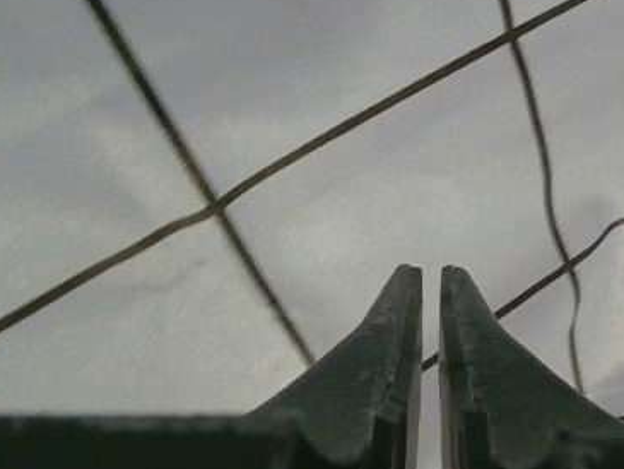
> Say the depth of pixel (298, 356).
Roughly 20cm from the viewpoint.
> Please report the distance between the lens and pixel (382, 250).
That's 19cm.
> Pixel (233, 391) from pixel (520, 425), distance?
Looks like 14cm.
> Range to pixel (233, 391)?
About 20cm from the camera.
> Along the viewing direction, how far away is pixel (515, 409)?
It's roughly 8cm from the lens.
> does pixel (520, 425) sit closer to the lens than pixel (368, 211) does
yes
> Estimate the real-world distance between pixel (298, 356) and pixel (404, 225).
Just about 5cm.
